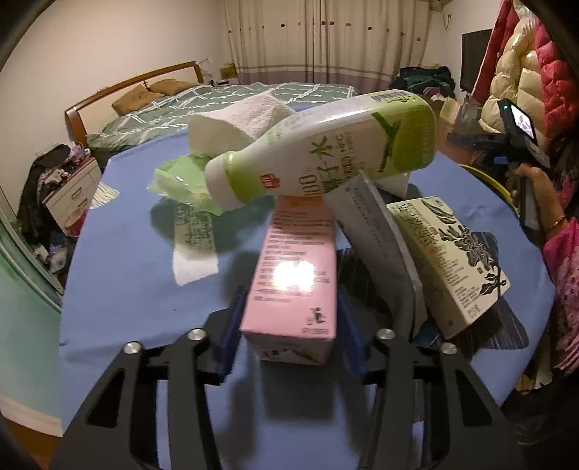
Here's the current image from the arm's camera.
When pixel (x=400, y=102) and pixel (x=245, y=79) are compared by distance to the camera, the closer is pixel (x=400, y=102).
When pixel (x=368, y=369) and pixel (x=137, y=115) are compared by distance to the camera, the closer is pixel (x=368, y=369).
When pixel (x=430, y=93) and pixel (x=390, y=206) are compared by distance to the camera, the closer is pixel (x=390, y=206).
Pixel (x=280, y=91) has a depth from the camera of 1.60 m.
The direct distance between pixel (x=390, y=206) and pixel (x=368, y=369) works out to 0.15 m.
